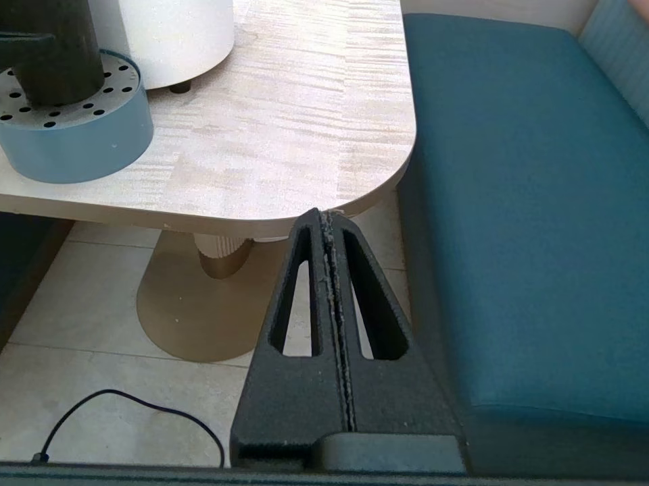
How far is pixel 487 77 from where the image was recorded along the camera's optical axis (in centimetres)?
101.8

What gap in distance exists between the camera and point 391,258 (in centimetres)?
121.6

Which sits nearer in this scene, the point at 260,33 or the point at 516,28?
the point at 260,33

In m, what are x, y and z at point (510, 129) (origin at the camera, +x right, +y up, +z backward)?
(0.364, 0.226, -0.893)

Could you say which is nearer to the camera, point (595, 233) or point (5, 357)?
point (595, 233)

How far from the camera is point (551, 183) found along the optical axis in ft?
2.595

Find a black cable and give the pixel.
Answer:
(140,401)

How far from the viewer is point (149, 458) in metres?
0.874

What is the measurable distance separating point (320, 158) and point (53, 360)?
3.247 feet

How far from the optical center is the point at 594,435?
0.587m

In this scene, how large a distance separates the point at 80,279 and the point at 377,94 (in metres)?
1.067

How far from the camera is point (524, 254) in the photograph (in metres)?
0.683

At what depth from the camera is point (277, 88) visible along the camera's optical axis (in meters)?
0.406

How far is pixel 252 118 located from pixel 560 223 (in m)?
0.569

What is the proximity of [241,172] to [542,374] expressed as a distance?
0.463 meters

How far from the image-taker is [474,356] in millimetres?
591

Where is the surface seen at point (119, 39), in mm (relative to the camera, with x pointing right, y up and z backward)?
(-173, 172, -349)

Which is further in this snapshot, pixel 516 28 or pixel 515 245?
pixel 516 28
